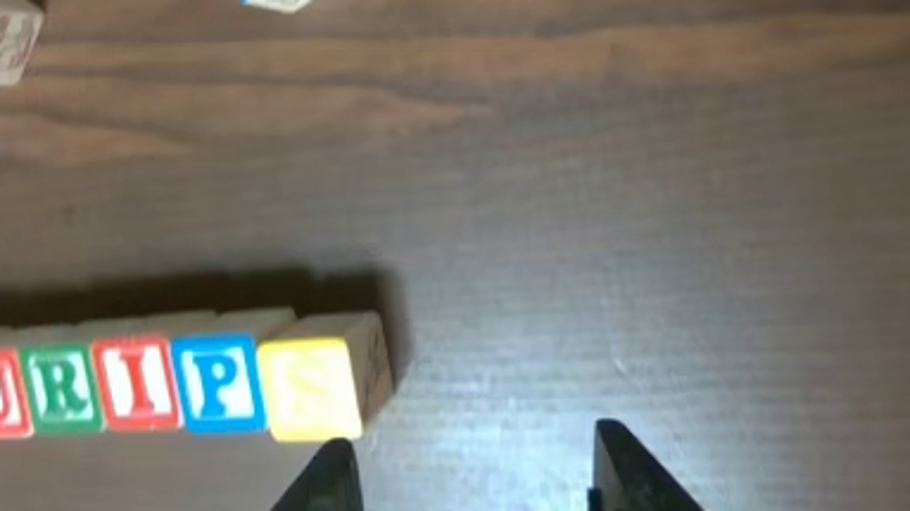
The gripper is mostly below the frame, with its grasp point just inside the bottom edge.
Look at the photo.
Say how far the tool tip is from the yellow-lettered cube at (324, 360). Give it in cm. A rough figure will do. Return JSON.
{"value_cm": 14}
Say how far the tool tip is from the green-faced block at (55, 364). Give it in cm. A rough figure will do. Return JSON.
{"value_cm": 21}
